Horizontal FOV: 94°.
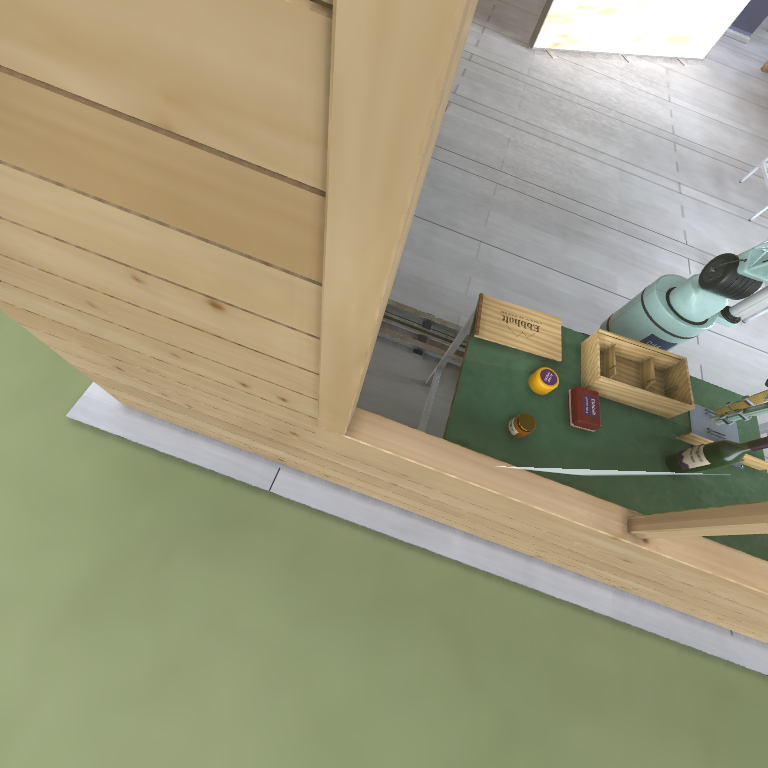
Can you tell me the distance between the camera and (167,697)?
1395mm

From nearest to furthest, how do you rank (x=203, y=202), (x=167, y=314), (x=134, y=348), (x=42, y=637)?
(x=203, y=202), (x=167, y=314), (x=134, y=348), (x=42, y=637)

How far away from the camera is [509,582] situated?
179.5 cm

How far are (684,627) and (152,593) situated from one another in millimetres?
2546

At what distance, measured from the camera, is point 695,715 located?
1695 mm

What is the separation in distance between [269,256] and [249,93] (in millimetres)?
198

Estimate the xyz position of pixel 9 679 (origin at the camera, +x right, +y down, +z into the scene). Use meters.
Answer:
(-1.399, 1.104, 1.338)

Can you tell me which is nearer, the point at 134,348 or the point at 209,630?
the point at 134,348

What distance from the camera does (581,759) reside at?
1546mm

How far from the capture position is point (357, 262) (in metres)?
0.427

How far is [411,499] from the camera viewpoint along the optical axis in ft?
5.115

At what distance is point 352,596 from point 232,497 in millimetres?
732

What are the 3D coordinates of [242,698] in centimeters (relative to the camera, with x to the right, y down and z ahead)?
(-56.6, 125.7, 143.3)

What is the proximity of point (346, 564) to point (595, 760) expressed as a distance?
4.428 ft

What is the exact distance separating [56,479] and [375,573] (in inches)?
60.09

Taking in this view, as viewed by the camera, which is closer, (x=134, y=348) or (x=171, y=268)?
(x=171, y=268)

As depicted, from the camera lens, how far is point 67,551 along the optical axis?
153.0 cm

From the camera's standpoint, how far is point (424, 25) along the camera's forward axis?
0.230 metres

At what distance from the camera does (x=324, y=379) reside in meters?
0.738

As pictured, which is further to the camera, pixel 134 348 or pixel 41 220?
pixel 134 348

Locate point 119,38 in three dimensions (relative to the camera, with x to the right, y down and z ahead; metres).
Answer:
(-0.230, -0.301, 0.312)

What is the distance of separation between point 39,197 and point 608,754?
2.638m

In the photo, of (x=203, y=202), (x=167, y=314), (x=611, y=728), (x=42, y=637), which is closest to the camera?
(x=203, y=202)
